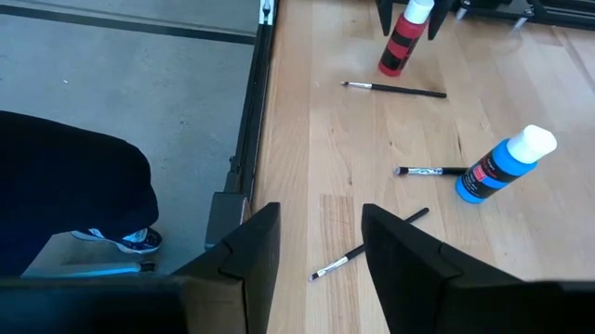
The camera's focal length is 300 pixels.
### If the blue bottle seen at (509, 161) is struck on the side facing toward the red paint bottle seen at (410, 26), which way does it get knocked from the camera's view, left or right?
right

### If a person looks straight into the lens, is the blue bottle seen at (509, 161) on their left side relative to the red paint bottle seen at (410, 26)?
yes

